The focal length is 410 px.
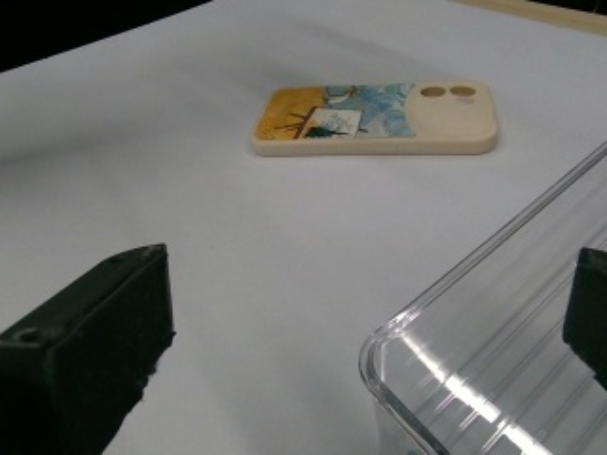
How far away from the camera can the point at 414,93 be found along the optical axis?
29.6cm

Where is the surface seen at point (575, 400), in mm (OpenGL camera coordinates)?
(103, -66, -149)

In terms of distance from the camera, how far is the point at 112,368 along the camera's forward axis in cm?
6.9

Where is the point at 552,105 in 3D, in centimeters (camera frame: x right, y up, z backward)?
(17.2, 8.4, -27.3)

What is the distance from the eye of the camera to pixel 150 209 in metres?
0.276

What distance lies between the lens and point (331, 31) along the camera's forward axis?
42.0cm

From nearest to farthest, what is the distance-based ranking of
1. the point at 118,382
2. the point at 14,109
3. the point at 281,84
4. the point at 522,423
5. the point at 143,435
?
the point at 118,382 → the point at 522,423 → the point at 143,435 → the point at 281,84 → the point at 14,109

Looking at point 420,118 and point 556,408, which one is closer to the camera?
point 556,408

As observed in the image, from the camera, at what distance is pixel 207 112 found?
0.349m

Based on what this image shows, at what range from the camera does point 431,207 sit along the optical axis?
23.0 cm

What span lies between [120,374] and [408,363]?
13.1 centimetres

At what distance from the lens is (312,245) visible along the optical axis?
0.228m

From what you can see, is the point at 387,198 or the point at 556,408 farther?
the point at 387,198

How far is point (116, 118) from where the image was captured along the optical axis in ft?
1.216

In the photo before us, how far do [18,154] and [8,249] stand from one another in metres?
0.122

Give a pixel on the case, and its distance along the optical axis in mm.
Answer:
[378, 118], 283 mm

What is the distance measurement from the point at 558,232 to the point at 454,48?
0.217m

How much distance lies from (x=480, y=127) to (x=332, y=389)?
0.620 feet
